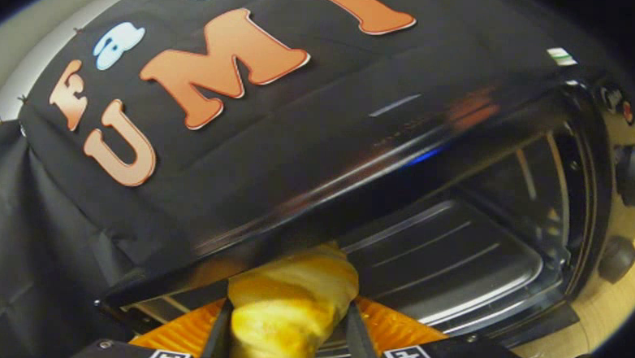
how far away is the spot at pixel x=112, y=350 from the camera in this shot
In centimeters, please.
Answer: 4.9 centimeters
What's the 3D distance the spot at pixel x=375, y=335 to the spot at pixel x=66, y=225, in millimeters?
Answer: 986 millimeters
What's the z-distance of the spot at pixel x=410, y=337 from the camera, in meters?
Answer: 0.086 meters
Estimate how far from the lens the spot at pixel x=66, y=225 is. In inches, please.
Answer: 21.9 inches
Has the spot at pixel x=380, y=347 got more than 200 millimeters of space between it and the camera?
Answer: no
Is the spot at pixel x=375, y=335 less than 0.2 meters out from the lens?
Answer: yes
